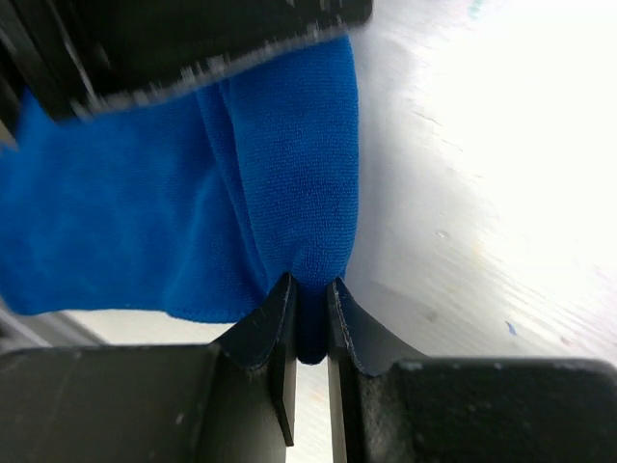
**Checking: how far is the spot at pixel (307, 93) from my camera right now in cm?**
12.8 cm

**If you stretched a string from the spot at pixel (52, 104) straight to the spot at pixel (135, 272), how long would it be in cm?**
13.2 cm

**How far away does the spot at pixel (21, 280) sit from the point where this was shot in cm?**
21.1 cm

